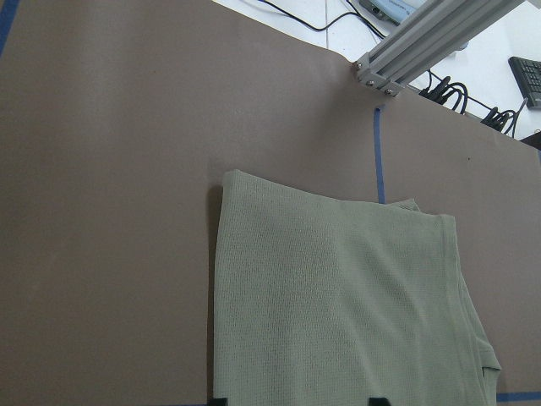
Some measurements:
Input: How far away from the viewer does the surface at (161, 238) sit? (Unit: centimeters) Format: JSON
Output: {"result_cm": 31.8}
Input: I'd like the distance from the camera to the surface at (289, 266). (Unit: centimeters) Format: JSON
Output: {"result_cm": 37.0}
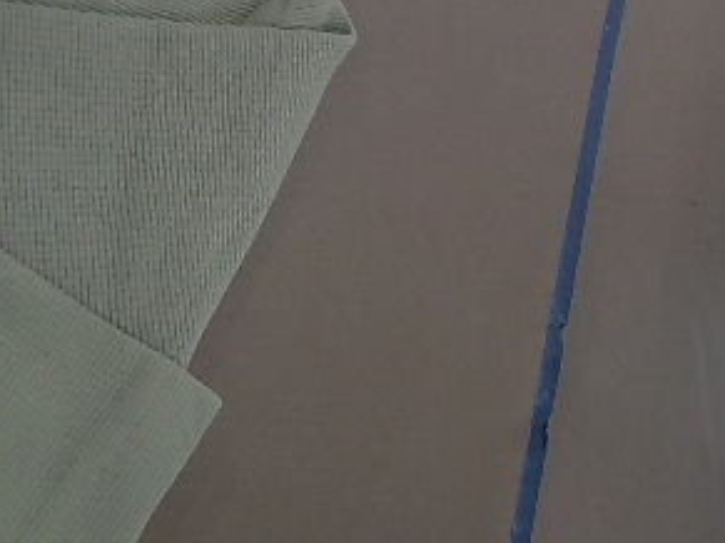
Input: How far away from the viewer does the surface at (392, 108) sit? (Unit: centimeters) Format: JSON
Output: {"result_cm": 41.8}
Input: I'd like the distance from the camera to the surface at (362, 310). (Unit: centimeters) Format: JSON
Output: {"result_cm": 39.7}
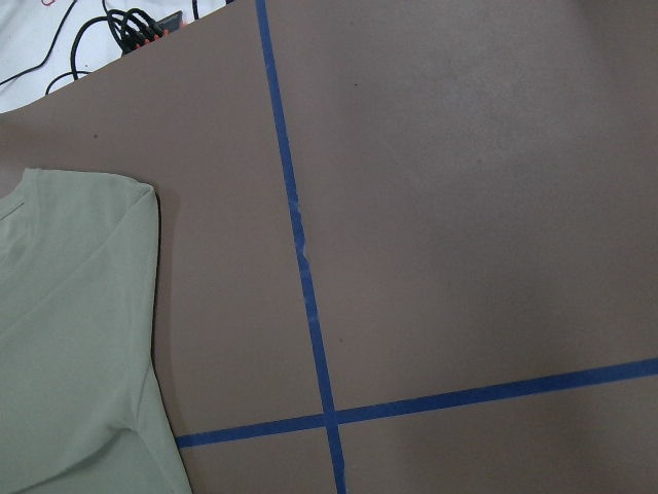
Input: How far away from the viewer does the surface at (384, 191) sit? (Unit: centimeters) Format: JSON
Output: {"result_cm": 38.4}
Input: I'd like the distance from the camera to the surface at (163, 250). (Unit: centimeters) Format: JSON
Output: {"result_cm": 45.4}
